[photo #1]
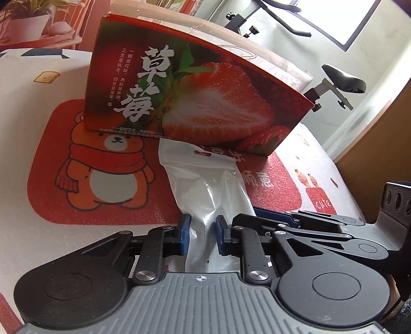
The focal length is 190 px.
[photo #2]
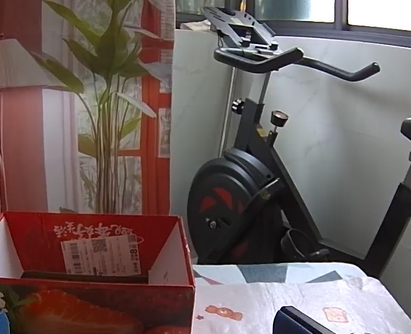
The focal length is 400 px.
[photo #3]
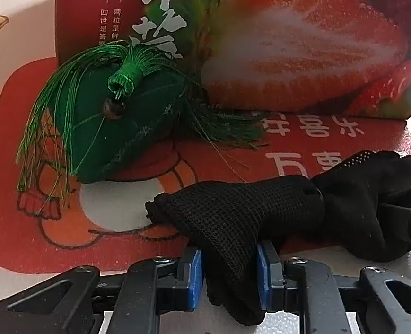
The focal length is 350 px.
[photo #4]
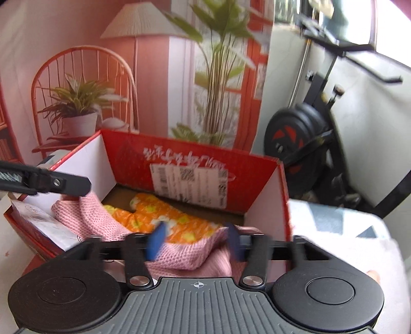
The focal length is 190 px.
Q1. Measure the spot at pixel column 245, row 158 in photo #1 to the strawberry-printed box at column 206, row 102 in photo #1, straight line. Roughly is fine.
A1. approx. 5 inches

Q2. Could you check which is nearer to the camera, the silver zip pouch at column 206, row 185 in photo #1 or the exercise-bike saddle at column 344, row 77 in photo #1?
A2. the silver zip pouch

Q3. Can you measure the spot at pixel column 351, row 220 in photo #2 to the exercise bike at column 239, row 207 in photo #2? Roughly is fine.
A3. approx. 16 inches

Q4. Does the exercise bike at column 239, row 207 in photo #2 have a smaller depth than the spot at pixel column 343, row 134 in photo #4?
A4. no

